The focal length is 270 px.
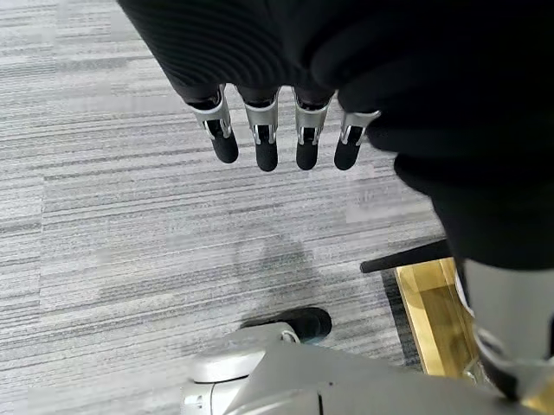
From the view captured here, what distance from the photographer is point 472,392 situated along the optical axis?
0.097 m

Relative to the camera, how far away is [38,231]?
53.9cm

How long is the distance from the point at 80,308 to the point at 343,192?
0.589 m

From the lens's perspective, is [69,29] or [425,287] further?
[69,29]

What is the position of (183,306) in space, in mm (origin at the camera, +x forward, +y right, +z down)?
(536, -197, 165)

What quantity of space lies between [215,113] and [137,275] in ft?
1.664

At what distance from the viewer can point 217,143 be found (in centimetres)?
16.3

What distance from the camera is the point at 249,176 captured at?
623mm

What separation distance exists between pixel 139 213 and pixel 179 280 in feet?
0.548

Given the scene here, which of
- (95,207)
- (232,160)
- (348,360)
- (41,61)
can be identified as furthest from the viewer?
(41,61)

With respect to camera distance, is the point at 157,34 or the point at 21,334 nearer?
the point at 157,34

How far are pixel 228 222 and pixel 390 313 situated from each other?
15.65 inches

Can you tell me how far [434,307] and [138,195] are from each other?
2.040 feet

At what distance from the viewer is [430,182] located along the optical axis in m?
0.061

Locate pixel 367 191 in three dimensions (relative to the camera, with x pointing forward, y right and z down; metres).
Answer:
(0.647, 0.202, -0.076)

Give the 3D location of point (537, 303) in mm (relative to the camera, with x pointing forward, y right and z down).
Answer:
(63, 59, 19)

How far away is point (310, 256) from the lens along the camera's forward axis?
58.9 cm

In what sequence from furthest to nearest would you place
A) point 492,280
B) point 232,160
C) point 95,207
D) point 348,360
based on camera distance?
point 95,207
point 232,160
point 348,360
point 492,280

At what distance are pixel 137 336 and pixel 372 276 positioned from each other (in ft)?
1.602

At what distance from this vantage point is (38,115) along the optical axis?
1.977 feet

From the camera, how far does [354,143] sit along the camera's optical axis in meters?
0.166

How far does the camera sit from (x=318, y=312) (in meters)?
0.551

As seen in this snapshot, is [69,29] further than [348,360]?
Yes
